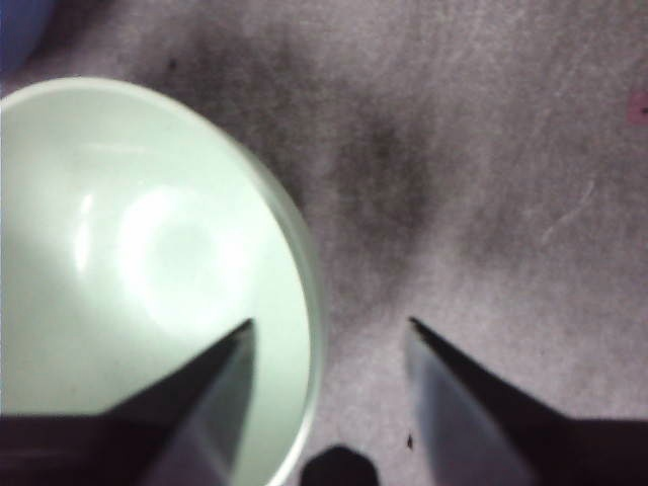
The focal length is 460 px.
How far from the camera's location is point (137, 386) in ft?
0.601

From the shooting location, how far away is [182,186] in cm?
17.0

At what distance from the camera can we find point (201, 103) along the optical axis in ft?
0.569

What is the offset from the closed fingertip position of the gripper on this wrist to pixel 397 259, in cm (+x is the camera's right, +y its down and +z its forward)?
(2.3, -1.9, 2.8)

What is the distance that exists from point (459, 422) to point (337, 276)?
0.084 metres

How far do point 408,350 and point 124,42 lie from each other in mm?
158

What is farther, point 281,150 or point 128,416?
point 281,150

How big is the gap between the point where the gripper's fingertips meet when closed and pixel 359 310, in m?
0.036

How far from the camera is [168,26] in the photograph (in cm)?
17.2

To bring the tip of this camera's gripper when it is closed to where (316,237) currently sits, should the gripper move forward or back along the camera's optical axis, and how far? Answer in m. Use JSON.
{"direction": "forward", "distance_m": 0.035}

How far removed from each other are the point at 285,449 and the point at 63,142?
0.119 m

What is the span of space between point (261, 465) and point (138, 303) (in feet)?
0.301

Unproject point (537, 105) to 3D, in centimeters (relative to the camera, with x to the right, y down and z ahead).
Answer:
(6.4, -4.2, 14.3)

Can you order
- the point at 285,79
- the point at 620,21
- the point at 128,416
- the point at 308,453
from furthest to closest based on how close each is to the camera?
the point at 308,453
the point at 285,79
the point at 620,21
the point at 128,416

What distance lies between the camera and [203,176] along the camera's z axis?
0.533 feet

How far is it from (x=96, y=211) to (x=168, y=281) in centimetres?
3.9

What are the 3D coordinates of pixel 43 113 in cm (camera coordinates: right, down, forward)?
(-8.6, -3.8, 13.6)

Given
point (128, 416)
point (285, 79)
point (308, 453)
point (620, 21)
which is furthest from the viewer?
point (308, 453)

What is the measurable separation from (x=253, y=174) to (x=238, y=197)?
52 mm

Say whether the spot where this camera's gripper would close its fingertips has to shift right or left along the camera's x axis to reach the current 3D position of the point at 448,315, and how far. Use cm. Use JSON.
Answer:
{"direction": "right", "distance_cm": 4.1}

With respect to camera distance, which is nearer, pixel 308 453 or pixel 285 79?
pixel 285 79

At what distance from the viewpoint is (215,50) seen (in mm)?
169

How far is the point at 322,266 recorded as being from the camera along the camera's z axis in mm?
170

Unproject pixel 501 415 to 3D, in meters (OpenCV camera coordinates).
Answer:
(0.030, 0.031, 0.082)

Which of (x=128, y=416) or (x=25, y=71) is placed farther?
(x=25, y=71)

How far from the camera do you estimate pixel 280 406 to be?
0.459 feet

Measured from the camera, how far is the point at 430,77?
15.0cm
